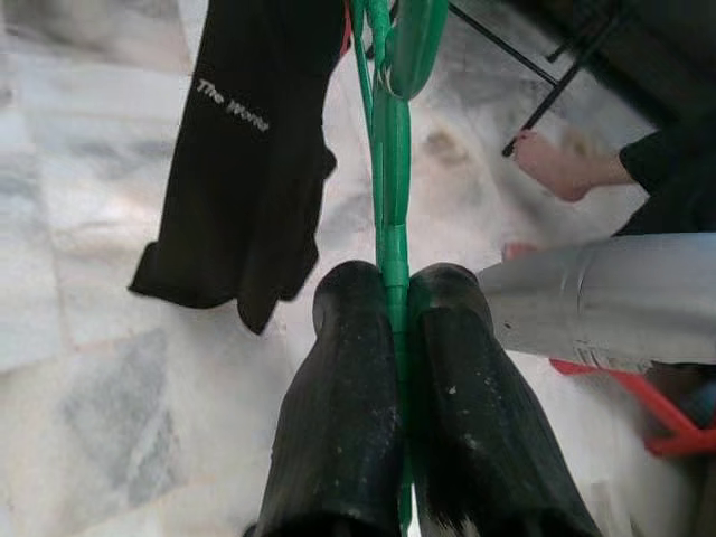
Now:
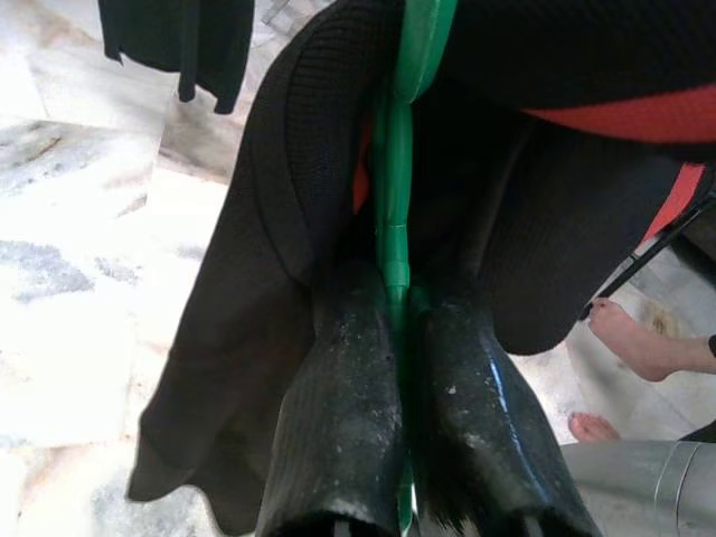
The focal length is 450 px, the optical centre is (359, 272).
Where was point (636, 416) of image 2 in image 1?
[560, 237]
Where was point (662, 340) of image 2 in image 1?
[582, 162]
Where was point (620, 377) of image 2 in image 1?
[545, 204]
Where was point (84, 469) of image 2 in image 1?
[41, 387]
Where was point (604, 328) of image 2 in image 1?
[529, 160]
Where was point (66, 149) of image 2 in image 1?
out of view
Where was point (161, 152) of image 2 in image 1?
[9, 31]
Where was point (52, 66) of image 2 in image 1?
out of view
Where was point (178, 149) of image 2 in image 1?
[30, 24]
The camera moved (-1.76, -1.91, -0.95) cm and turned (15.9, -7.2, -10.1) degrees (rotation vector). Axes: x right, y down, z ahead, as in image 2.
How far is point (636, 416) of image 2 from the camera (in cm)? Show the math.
Same point in image 1: (560, 237)
Lens distortion: small
Corrected for the turn = (560, 237) rotated by (-15.9, 7.2, 10.1) degrees = (631, 410)
Disparity in y = 410 - 416 = -6 px, too small to triangulate
Estimated depth ≈ 100.7 cm
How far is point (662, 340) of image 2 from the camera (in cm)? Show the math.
Same point in image 1: (582, 162)
Lens distortion: small
Corrected for the turn = (582, 162) rotated by (-15.9, 7.2, 10.1) degrees = (659, 333)
Disparity in y = 333 - 340 = -7 px, too small to triangulate
Estimated depth ≈ 87.2 cm
